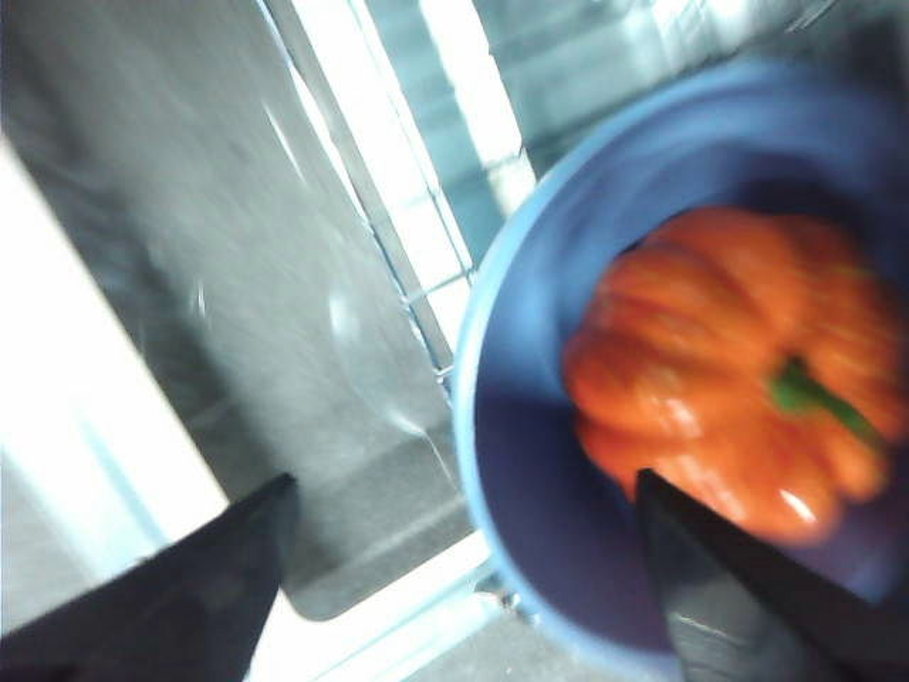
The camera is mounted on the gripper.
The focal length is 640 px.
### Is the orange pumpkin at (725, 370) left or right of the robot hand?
Right, I think.

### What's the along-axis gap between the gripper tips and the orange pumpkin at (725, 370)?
The orange pumpkin at (725, 370) is 5.2 cm ahead.

